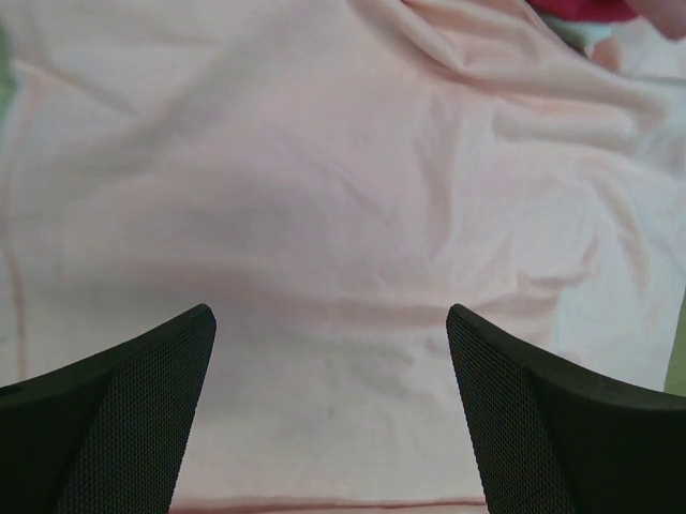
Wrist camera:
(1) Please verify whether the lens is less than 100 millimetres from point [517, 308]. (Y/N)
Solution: N
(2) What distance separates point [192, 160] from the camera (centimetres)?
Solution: 18.5 centimetres
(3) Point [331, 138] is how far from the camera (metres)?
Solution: 0.207 metres
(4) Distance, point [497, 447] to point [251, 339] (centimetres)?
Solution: 13.5 centimetres
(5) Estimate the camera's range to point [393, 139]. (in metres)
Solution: 0.220 metres
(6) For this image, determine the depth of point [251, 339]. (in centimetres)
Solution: 20.8 centimetres
